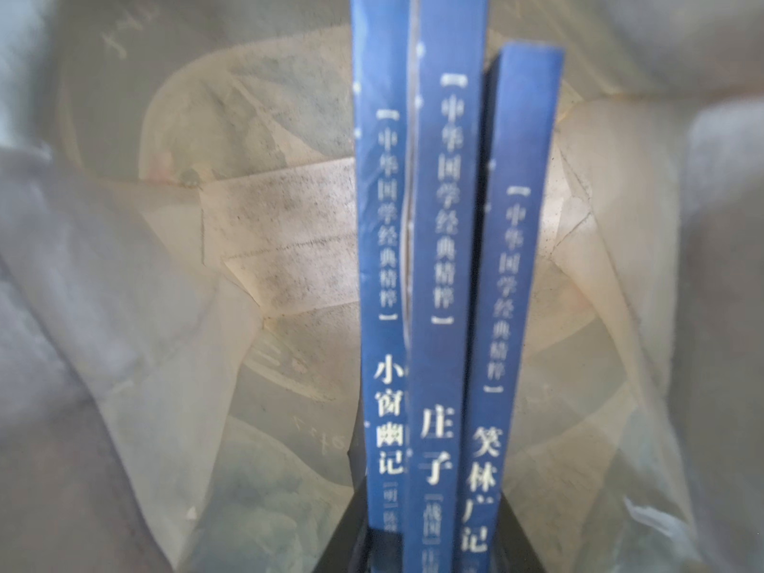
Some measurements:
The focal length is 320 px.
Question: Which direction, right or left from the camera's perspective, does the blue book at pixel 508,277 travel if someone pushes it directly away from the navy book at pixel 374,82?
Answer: right

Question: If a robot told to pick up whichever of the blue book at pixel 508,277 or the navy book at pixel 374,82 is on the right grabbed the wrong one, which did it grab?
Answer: the navy book

